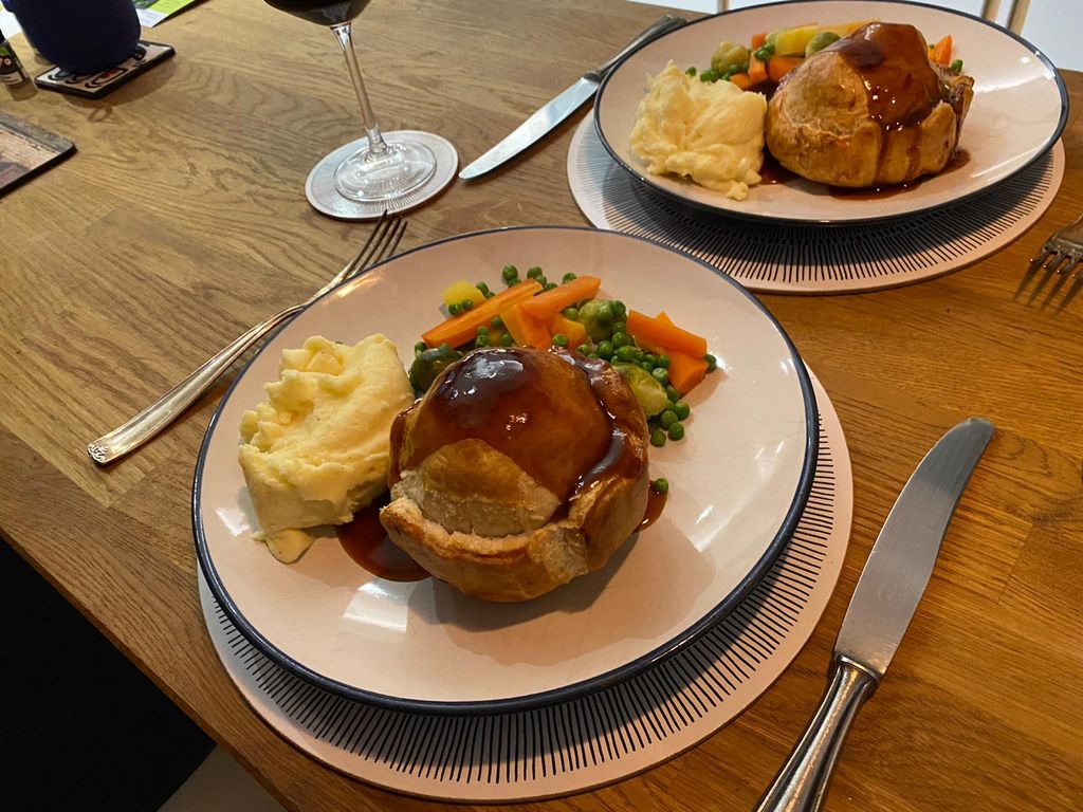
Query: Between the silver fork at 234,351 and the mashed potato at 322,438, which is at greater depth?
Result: silver fork
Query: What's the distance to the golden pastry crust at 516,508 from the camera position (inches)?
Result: 16.0
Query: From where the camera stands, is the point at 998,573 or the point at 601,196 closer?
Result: point at 998,573
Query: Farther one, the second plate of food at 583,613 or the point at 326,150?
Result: point at 326,150
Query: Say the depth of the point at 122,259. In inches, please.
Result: 27.6
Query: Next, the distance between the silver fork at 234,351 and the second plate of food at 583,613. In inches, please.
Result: 10.6
